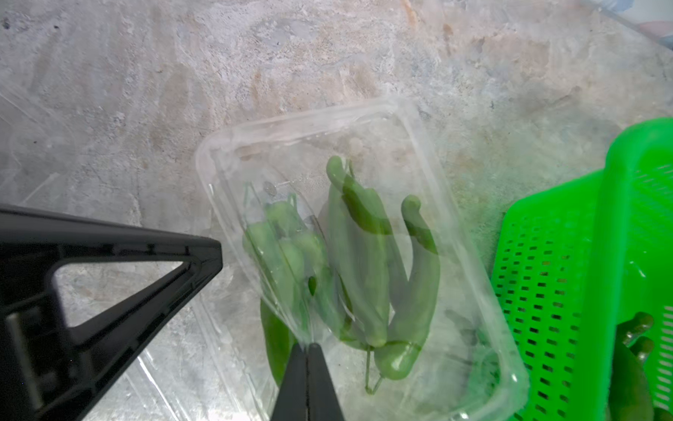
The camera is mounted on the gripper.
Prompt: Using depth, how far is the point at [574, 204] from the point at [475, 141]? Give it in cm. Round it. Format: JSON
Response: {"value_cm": 10}

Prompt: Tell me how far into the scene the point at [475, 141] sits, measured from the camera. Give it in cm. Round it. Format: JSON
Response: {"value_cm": 26}

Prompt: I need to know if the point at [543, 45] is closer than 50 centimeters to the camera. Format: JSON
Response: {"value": true}

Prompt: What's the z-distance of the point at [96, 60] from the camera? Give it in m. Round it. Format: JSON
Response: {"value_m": 0.16}

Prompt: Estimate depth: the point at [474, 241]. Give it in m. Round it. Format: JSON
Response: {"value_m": 0.25}

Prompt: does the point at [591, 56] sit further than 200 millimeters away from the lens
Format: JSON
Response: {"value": true}

